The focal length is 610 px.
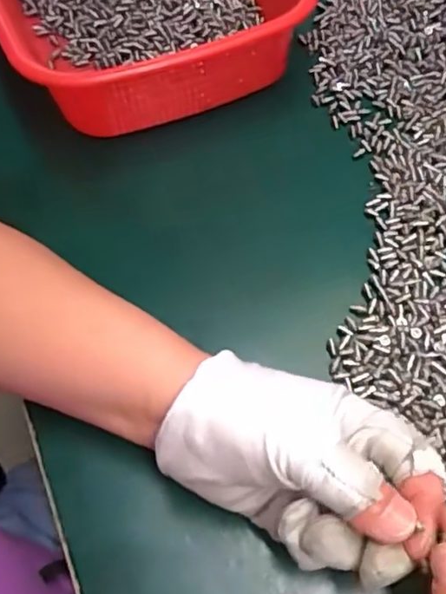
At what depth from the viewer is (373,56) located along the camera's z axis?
17.09 inches

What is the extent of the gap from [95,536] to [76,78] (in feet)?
0.788

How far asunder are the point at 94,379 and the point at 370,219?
19.7cm

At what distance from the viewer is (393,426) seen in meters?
0.262

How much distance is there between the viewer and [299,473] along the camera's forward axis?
23.7 cm

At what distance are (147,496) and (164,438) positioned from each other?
0.216 feet

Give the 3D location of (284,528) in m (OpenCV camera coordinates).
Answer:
(0.025, 0.090, 0.246)

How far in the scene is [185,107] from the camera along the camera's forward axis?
0.403m

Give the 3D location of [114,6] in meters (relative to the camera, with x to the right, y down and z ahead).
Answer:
(-0.081, -0.216, 0.441)

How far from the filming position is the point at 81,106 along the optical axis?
0.367 metres

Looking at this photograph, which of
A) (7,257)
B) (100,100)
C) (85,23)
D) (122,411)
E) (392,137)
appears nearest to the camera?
(122,411)

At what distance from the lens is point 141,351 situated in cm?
28.0

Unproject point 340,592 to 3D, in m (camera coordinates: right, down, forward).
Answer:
(0.054, 0.134, 0.287)

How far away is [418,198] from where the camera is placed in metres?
0.373

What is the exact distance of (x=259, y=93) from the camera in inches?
16.84

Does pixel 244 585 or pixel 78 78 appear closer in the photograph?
pixel 244 585

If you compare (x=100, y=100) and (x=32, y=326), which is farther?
(x=100, y=100)

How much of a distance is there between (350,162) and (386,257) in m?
0.080

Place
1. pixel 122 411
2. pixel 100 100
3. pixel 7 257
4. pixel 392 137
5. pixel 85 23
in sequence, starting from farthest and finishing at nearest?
pixel 85 23, pixel 392 137, pixel 100 100, pixel 7 257, pixel 122 411

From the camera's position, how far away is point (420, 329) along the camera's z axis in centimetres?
32.7

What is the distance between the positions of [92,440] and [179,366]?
8.0 cm
